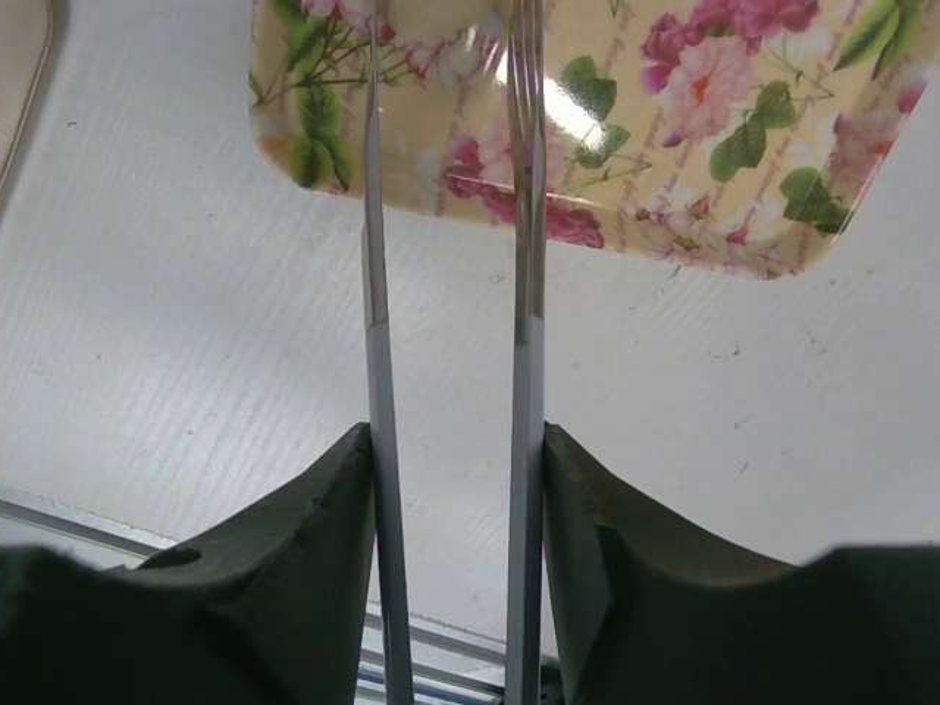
Question: fingers to the rectangular floral-print tray located at <730, 103> how far
Tell me briefly.
Answer: About 15.6 centimeters straight-line.

